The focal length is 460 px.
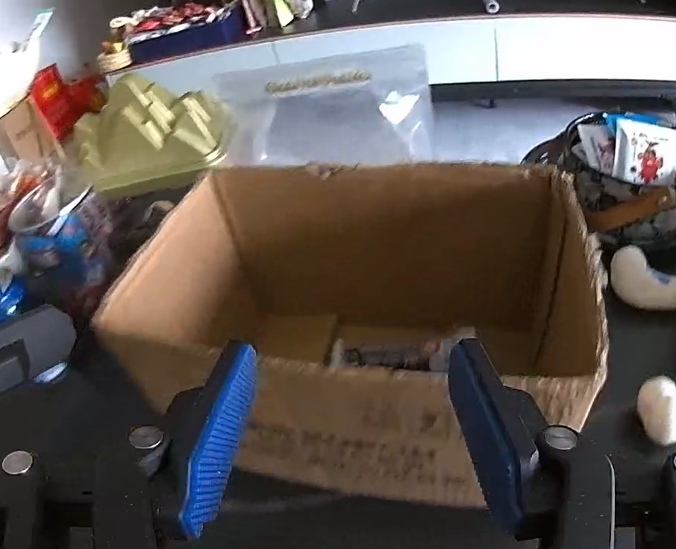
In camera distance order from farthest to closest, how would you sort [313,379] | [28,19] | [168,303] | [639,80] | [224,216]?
[28,19] → [639,80] → [224,216] → [168,303] → [313,379]

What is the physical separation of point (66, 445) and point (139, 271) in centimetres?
21.9

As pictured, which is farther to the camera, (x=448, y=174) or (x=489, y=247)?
(x=489, y=247)

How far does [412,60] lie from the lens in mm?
356

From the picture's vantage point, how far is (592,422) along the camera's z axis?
272 millimetres

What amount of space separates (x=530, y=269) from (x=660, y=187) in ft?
0.541

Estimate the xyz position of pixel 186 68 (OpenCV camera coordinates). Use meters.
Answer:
(-0.486, -0.638, 1.288)

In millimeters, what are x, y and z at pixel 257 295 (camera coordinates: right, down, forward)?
(-66, 18, 377)

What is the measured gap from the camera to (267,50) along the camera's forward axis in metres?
1.225

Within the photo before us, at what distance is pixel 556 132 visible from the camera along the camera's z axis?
124.1 centimetres

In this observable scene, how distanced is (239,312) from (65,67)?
2802mm

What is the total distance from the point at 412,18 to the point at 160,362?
3.996 ft

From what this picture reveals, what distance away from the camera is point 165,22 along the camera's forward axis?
126.1 cm

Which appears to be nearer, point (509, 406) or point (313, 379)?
point (509, 406)

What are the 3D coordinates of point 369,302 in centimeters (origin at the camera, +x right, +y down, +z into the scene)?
(2.4, 2.1, 34.6)

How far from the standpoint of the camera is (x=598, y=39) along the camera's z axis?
3.348ft

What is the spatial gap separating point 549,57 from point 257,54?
0.857 m

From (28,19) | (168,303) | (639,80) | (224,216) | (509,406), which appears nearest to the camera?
(509,406)

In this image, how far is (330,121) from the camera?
1.336 ft

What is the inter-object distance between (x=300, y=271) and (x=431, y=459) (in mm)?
180

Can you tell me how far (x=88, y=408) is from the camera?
0.361 meters

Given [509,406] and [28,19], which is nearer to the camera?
[509,406]

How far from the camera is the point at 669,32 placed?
3.068 ft
